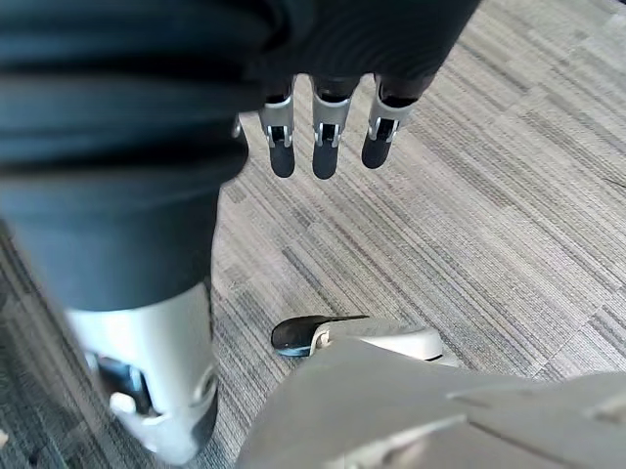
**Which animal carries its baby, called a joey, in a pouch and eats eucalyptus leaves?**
A koala

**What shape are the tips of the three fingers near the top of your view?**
Rounded

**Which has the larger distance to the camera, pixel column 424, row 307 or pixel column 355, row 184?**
That would be pixel column 355, row 184.

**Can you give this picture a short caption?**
Robot hand above a grey floor

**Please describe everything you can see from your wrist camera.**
I see parts of a robotic hand in black and silver close to the camera, with three dark fingertips pointing down from the top. Below them is a grey, streaky floor laid in strips. Near the bottom there is a large pale grey robot part, with a white and black piece sticking out beyond it.

